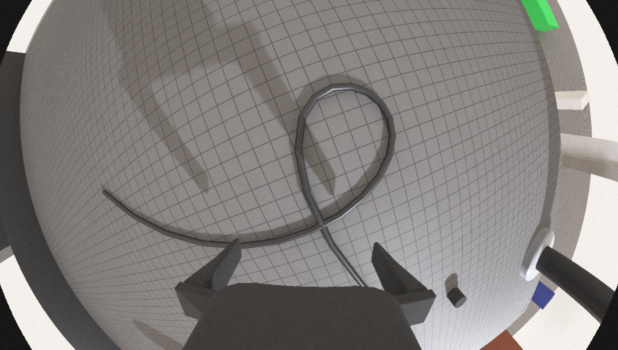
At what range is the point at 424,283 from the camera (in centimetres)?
16.0

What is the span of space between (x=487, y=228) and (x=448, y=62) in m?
0.17

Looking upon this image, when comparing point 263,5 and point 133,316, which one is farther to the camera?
point 133,316

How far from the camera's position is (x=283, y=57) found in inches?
4.76

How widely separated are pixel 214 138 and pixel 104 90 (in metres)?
0.15

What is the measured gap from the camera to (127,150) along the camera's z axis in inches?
5.14

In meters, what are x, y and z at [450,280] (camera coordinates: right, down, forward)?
(0.152, 0.113, 0.161)

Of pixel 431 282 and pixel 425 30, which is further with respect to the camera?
pixel 431 282

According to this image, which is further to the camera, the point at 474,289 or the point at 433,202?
the point at 474,289

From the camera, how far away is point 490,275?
6.51 inches

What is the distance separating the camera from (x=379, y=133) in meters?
0.13

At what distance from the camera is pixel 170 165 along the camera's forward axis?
0.440 ft

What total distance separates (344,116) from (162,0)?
0.665 feet

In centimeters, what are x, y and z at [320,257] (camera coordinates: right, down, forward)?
(0.9, 6.4, 15.0)

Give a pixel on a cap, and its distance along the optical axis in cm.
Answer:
(456, 297), 15.0 cm

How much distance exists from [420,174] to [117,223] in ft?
0.96

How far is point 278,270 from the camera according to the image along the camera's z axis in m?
0.15

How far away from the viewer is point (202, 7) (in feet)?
0.36
